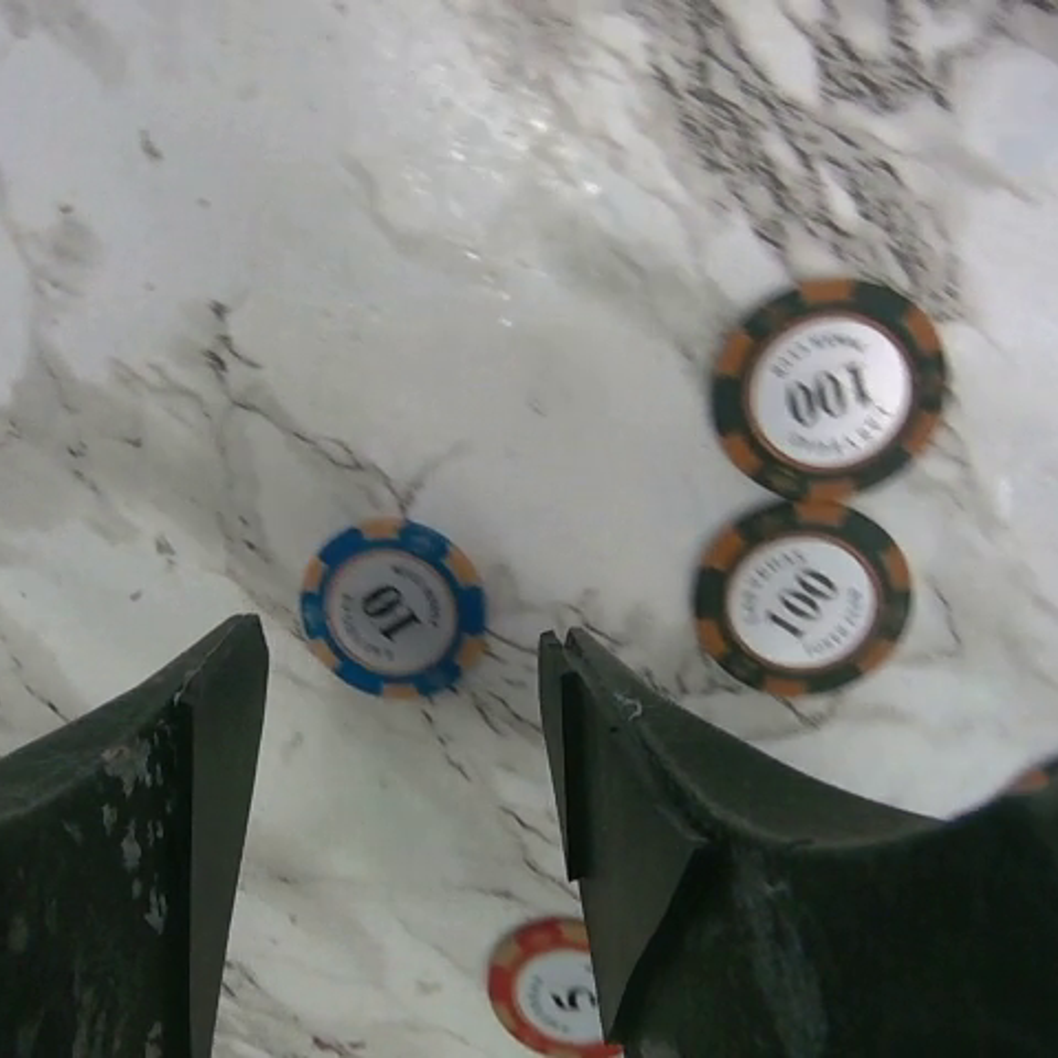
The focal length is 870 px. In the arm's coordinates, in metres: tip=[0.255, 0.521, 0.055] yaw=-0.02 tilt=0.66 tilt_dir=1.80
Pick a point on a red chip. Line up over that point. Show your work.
Red chip: at (543, 990)
Spot straight below the gripper: (443, 590)
Error right in the picture: about 0.021 m
Error up in the picture: about -0.101 m
Picture right, in the arm's axes = (cos(yaw), sin(yaw)) = (cos(-0.02), sin(-0.02)) = (1.000, -0.020)
Picture up, in the arm's axes = (-sin(yaw), cos(yaw)) = (0.020, 1.000)
Move = error right * picture right + error up * picture up = 0.021 * (1.000, -0.020) + (-0.101) * (0.020, 1.000) = (0.019, -0.101) m
Target = tip + move = (0.255, 0.521) + (0.019, -0.101) = (0.274, 0.420) m
Distance to move = sqrt(0.019^2 + (-0.101)^2) = 0.103 m
Lined up already (within 0.02 m)? 0.103 >= 0.02, so no
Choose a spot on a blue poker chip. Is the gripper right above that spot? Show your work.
Blue poker chip: at (391, 594)
Spot straight below the gripper: (443, 590)
Error right in the picture: about -0.011 m
Error up in the picture: about -0.001 m
Picture right, in the arm's axes = (cos(yaw), sin(yaw)) = (cos(-0.02), sin(-0.02)) = (1.000, -0.020)
Picture up, in the arm's axes = (-sin(yaw), cos(yaw)) = (0.020, 1.000)
Move = error right * picture right + error up * picture up = -0.011 * (1.000, -0.020) + (-0.001) * (0.020, 1.000) = (-0.011, -0.001) m
Target = tip + move = (0.255, 0.521) + (-0.011, -0.001) = (0.244, 0.520) m
Distance to move = sqrt((-0.011)^2 + (-0.001)^2) = 0.011 m
Lined up (within 0.02 m)? 0.011 < 0.02, so yes
